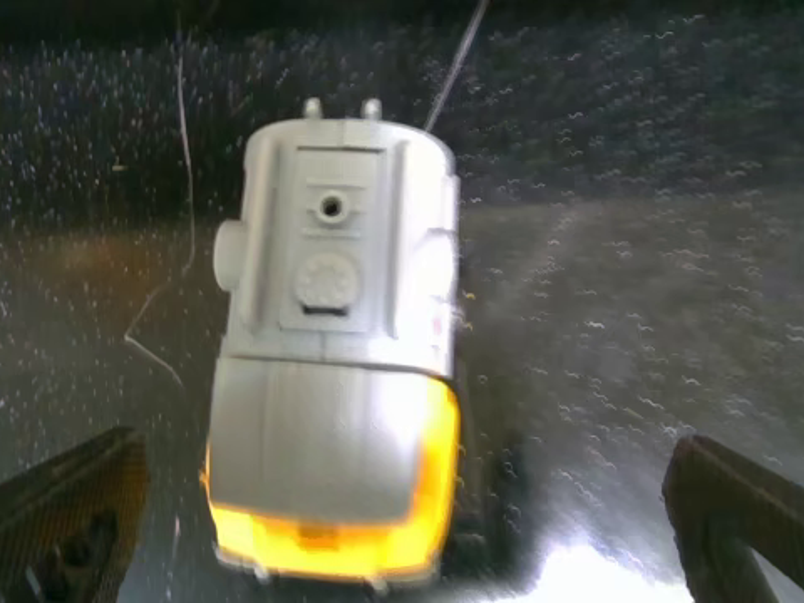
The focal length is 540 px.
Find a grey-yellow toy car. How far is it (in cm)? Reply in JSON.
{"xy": [334, 302], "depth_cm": 9.6}
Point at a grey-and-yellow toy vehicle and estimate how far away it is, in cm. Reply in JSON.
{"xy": [337, 335], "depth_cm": 9.6}
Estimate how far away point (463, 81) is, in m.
0.189
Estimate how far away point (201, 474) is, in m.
0.159
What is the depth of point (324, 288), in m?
0.096
